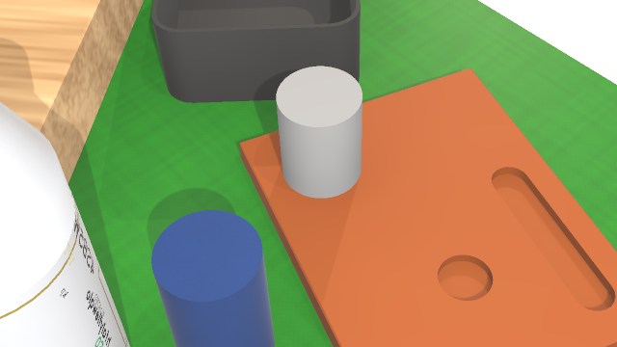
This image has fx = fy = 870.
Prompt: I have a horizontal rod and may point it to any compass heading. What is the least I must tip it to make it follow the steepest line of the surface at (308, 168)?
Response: about 90 degrees

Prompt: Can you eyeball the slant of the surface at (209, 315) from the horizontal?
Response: about 90 degrees

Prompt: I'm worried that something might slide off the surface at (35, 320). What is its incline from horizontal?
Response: about 90 degrees

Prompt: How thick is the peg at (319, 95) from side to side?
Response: about 1 inch

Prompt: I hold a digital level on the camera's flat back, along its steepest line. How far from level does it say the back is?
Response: about 40 degrees

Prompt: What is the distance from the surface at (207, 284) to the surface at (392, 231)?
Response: about 3 inches

